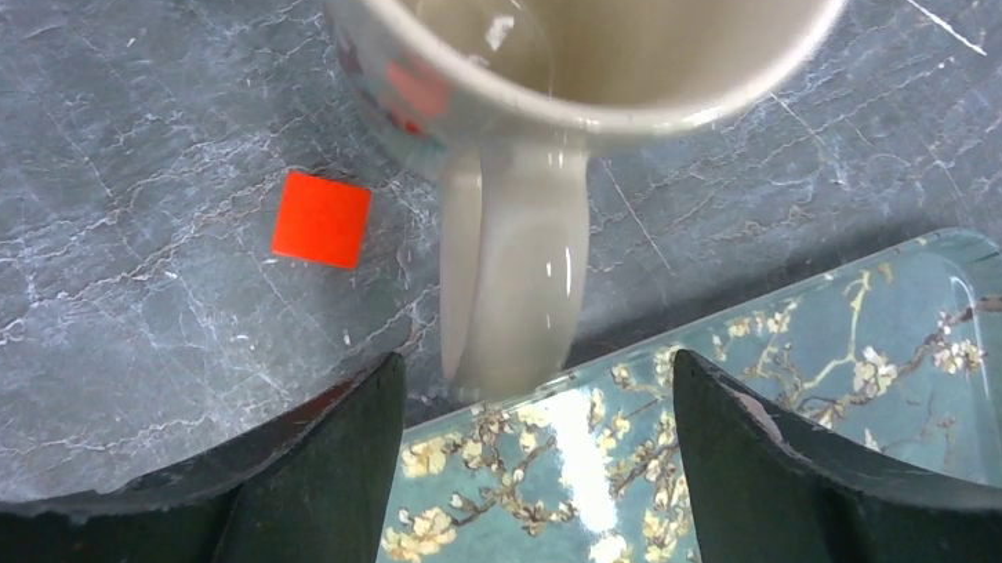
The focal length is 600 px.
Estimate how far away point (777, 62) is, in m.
0.087
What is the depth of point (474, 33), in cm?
21.0
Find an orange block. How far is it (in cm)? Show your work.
Position in the image: (322, 214)
Edge pixels: (279, 211), (363, 229)
Apparent size = √((363 − 279)² + (229 − 211)²) = 86 px
Physical size ≈ 2.4 cm
Depth = focal length × physical size / apparent size = 600 × 2.4 / 86 = 16.7 cm
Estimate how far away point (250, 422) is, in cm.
20.1
